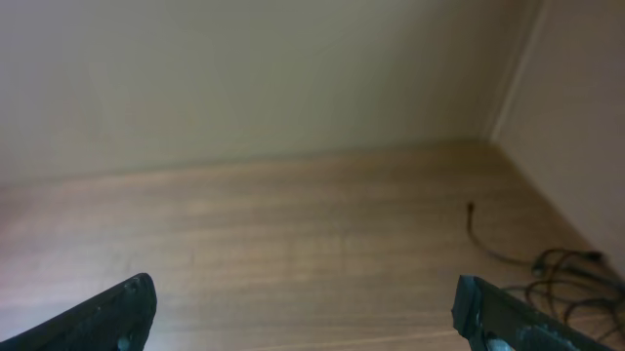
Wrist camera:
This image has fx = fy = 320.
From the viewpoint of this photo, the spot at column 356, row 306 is 21.6 inches away.
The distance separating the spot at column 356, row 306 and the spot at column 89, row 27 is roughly 30.1 inches.
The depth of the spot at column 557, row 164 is 27.3 inches.
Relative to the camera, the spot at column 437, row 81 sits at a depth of 31.2 inches.
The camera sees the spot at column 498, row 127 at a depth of 34.3 inches.
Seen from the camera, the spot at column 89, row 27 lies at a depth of 25.5 inches.
